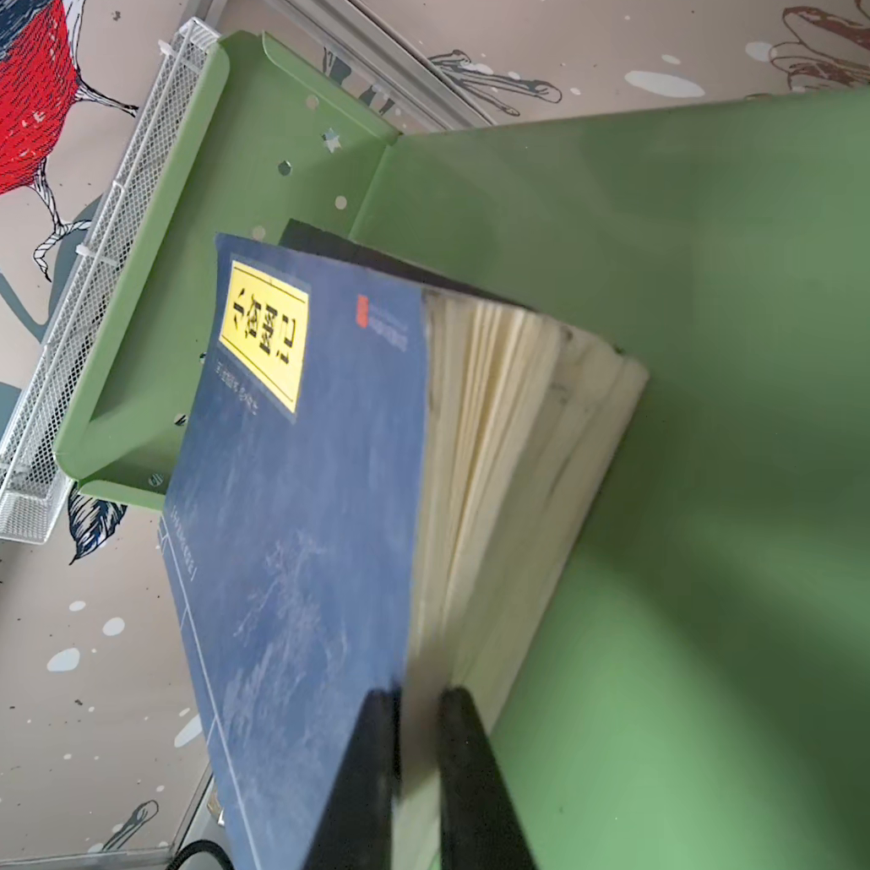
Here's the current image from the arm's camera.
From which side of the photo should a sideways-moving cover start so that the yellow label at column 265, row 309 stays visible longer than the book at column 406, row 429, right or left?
Right.
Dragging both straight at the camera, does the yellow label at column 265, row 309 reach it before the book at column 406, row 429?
No.
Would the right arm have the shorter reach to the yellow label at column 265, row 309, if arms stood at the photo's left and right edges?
No.
